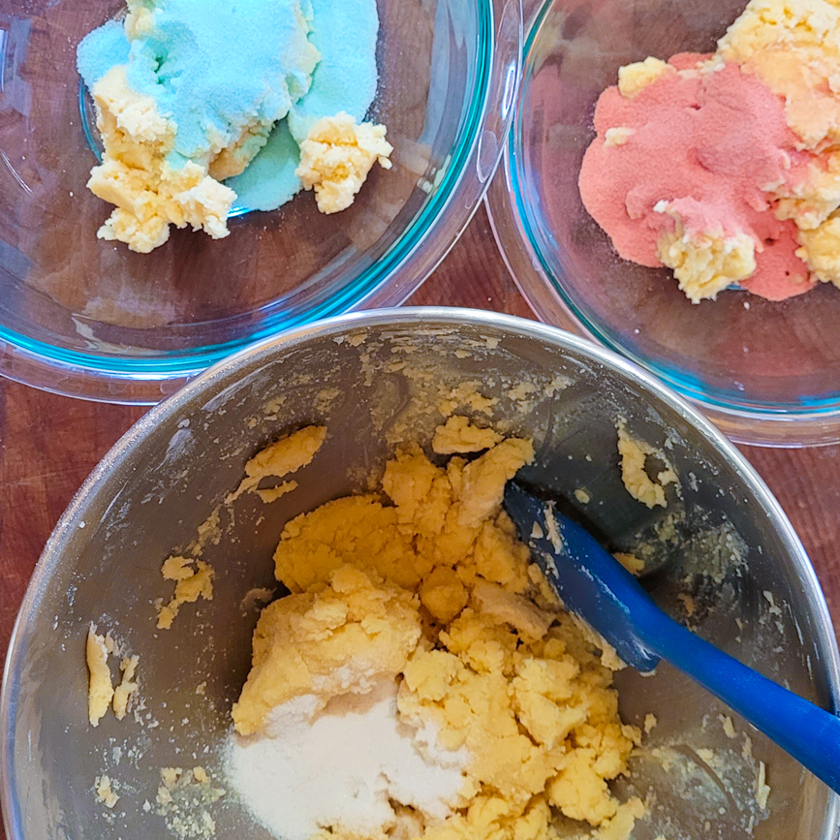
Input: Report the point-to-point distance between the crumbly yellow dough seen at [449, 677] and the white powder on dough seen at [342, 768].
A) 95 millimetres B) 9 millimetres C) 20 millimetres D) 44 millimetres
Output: D
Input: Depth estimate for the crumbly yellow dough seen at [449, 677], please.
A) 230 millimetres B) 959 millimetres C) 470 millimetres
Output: C
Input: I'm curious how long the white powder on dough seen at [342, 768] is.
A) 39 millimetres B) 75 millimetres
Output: B
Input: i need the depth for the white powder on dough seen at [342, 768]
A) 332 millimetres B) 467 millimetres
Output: B
